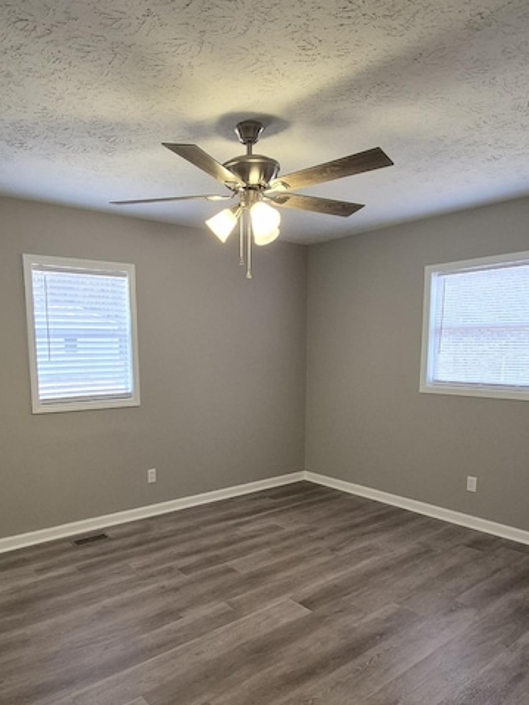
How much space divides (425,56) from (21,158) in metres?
2.17

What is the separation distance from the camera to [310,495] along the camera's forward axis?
483 centimetres

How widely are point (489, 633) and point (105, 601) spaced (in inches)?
85.6

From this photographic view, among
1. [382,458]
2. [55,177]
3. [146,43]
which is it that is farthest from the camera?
[382,458]

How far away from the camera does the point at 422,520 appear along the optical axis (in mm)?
4140

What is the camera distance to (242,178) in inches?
101

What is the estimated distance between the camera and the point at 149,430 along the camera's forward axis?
4.19 metres

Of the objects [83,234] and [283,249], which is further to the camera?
[283,249]

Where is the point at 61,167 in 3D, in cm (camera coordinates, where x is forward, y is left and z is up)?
(302, 126, 109)

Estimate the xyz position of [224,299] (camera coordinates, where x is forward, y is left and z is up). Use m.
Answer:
(4.75, 0.41, 0.46)

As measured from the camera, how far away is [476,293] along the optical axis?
13.8 feet

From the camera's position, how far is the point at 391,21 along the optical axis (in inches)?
72.9

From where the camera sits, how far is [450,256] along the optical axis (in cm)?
432

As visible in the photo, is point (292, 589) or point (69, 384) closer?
point (292, 589)

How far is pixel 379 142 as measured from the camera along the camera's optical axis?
2.88 metres

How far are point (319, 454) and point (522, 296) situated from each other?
2.50 metres

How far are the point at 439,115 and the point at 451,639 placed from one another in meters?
2.62

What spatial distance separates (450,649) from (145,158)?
3168mm

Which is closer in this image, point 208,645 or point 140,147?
point 208,645

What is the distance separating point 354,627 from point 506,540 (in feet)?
6.26

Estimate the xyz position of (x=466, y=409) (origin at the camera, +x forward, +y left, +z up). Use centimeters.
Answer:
(415, -169, -54)

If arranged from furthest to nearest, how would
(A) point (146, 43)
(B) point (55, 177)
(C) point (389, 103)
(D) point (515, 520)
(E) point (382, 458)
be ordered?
(E) point (382, 458) > (D) point (515, 520) > (B) point (55, 177) > (C) point (389, 103) > (A) point (146, 43)

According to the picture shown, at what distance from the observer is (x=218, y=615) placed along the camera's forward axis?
8.16 ft
